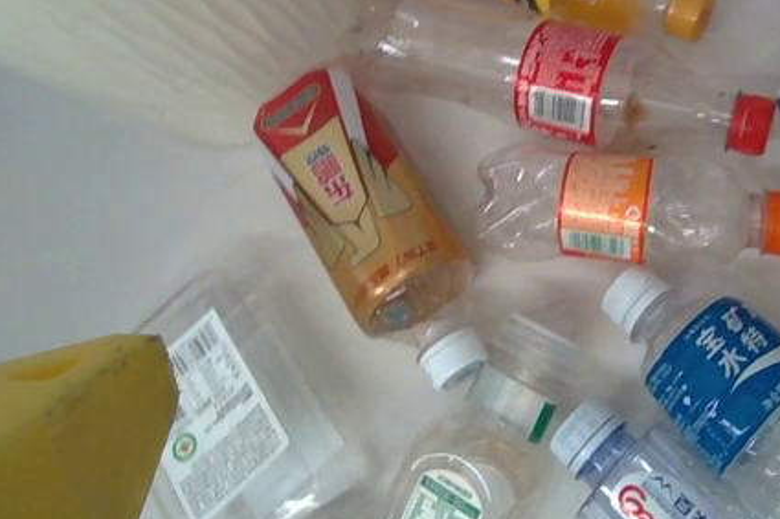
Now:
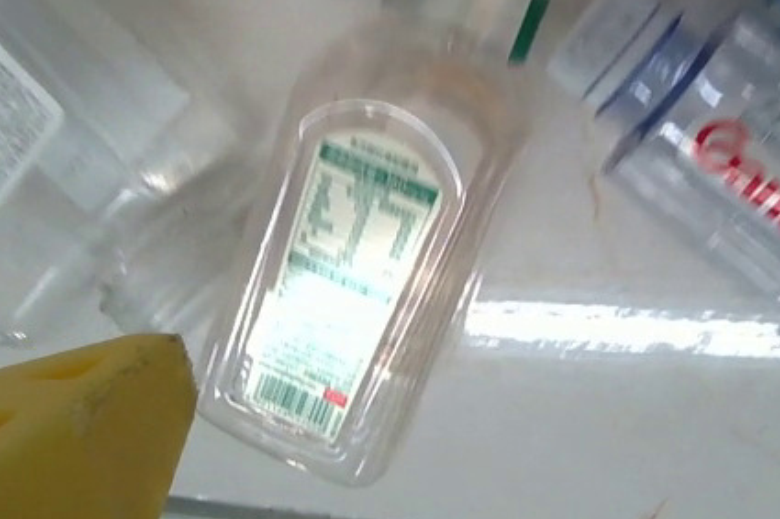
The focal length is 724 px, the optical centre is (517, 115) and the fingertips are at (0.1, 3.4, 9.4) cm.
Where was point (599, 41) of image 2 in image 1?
[576, 433]
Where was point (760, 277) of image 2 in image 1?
out of view
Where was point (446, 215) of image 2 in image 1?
out of view
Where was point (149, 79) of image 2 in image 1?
[328, 430]
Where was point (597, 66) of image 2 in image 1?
[575, 448]
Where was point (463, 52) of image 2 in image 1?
[505, 432]
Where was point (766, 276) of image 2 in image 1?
out of view
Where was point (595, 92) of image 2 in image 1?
[574, 463]
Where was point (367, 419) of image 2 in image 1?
out of view
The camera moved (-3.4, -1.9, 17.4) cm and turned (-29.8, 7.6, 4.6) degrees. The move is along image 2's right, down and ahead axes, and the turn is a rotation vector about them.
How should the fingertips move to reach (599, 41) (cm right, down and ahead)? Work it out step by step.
In image 1: (576, 433)
Lens distortion: small
With the camera's turn undone = (576, 433) rotated by (29.8, -7.6, -4.6) degrees = (486, 36)
Disparity in x = 486 - 599 = -113 px
Pixels from centre = 486 - 517 = -31 px
Depth = (focal length * move right - pixels from centre * move ahead) / disparity = (724 * (-3.4) - (-31) * 17.4) / (-113) = (-2461.6 - (-539.4)) / (-113) = -1922.2 / (-113) = 17.0 cm
Right of the camera = (x - centre x) * depth / focal length = (599 - 517) * 17.0 / 724 = 1.9 cm
Down from the camera = (y - centre y) * depth / focal length = (41 - 115) * 17.0 / 724 = -1.7 cm
From the fingertips = (right, down, depth) - fingertips = (1.9, -1.7, 17.0) - (0.1, 3.4, 9.4) = (1.8, -5.1, 7.6) cm
Between the fingers? no
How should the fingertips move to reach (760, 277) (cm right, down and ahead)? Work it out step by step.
In image 1: out of view, so can't triangulate
Estimated depth ≈ 16.9 cm
Right of the camera = (x - centre x) * depth / focal length = (760 - 517) * 16.9 / 724 = 5.7 cm
Down from the camera = (y - centre y) * depth / focal length = (277 - 115) * 16.9 / 724 = 3.8 cm
From the fingertips = (right, down, depth) - fingertips = (5.7, 3.8, 16.9) - (0.1, 3.4, 9.4) = (5.6, 0.4, 7.5) cm
Between the fingers? no
